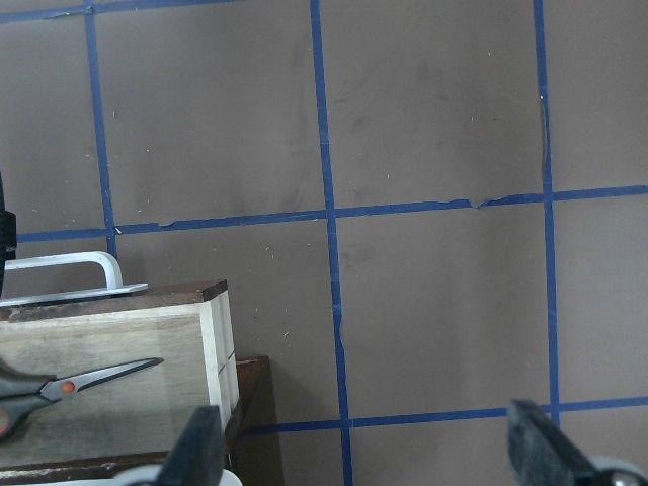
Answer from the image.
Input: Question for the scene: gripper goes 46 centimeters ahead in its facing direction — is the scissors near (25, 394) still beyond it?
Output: no
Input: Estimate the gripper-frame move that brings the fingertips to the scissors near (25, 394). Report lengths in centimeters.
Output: 26.6 centimeters to the left, 9.2 centimeters down, 22.1 centimeters forward
